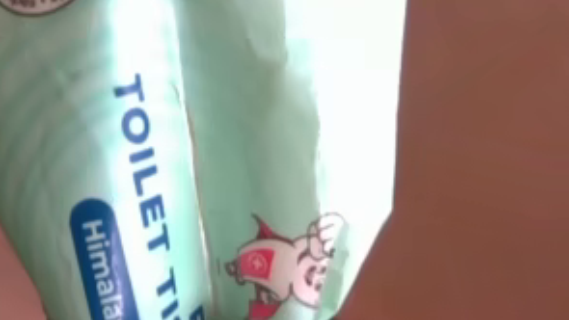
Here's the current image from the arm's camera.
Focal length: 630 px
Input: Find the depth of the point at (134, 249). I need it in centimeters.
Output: 6.6 cm.
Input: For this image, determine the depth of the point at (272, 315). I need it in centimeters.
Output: 7.1 cm.
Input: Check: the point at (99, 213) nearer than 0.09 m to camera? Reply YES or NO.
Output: YES.
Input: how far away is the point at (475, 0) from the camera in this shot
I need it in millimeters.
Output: 585 mm.
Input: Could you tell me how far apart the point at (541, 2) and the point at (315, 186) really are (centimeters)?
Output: 57.9 cm.
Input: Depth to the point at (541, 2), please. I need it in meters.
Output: 0.587 m.
